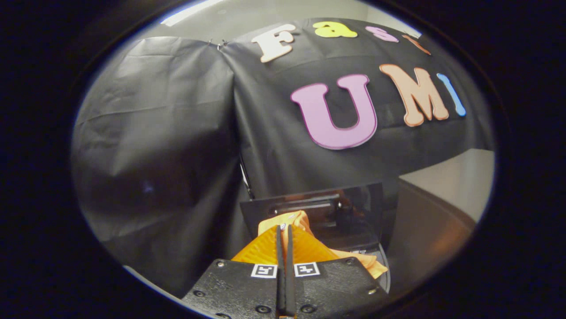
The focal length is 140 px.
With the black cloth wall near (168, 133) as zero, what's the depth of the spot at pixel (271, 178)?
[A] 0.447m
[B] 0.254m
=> B
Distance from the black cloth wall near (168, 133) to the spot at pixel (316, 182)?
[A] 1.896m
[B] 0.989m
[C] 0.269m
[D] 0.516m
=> D
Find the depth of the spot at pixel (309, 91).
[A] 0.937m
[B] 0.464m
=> B
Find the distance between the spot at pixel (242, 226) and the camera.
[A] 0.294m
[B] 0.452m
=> B
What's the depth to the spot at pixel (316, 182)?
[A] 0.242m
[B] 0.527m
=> B
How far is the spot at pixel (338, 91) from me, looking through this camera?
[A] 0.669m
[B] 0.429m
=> B
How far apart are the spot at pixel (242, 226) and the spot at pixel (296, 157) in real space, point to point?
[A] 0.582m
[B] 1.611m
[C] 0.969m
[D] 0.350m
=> D
